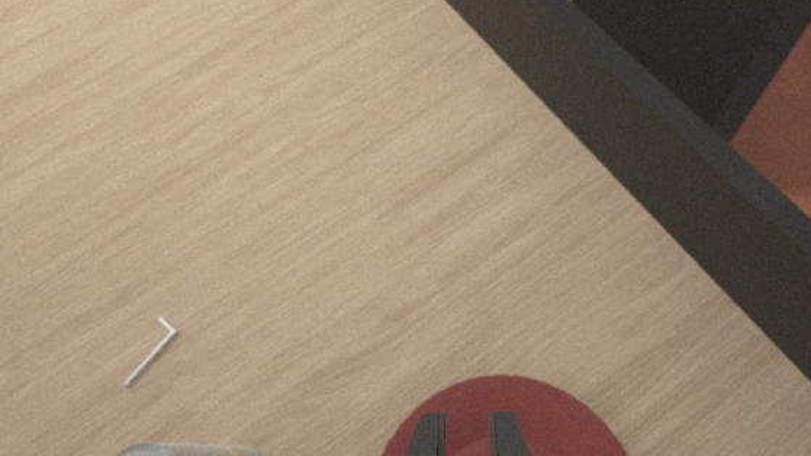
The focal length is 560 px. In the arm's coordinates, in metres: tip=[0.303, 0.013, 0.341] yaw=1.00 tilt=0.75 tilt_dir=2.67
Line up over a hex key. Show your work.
Hex key: at (155, 352)
Going straight down, the gripper lands at: (500, 440)
Error right in the picture ≈ -0.290 m
Error up in the picture ≈ 0.074 m
Picture right, in the arm's axes = (cos(yaw), sin(yaw)) = (cos(1.00), sin(1.00)) = (0.540, 0.841)
Picture up, in the arm's axes = (-sin(yaw), cos(yaw)) = (-0.841, 0.540)
Move = error right · picture right + error up · picture up = -0.290 · (0.540, 0.841) + 0.074 · (-0.841, 0.540) = (-0.219, -0.204) m
Target = tip + move = (0.303, 0.013) + (-0.219, -0.204) = (0.084, -0.191) m
Length of the move = √((-0.219)² + (-0.204)²) = 0.299 m
Already lined up (within 0.02 m)? 0.299 ≥ 0.02, so no
